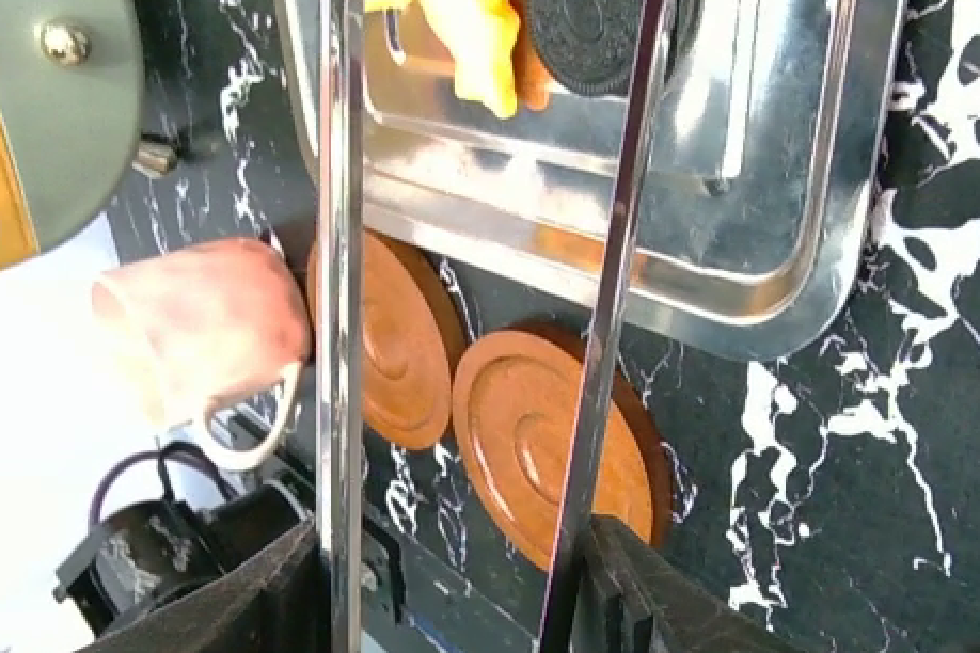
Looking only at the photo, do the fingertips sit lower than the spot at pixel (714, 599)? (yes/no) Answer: no
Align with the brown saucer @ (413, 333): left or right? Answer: left
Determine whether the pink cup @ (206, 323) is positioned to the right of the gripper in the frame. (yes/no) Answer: no
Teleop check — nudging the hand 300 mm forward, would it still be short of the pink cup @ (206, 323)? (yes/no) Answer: no
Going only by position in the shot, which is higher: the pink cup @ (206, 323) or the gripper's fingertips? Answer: the pink cup @ (206, 323)
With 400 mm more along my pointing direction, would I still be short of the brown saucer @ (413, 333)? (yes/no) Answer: no
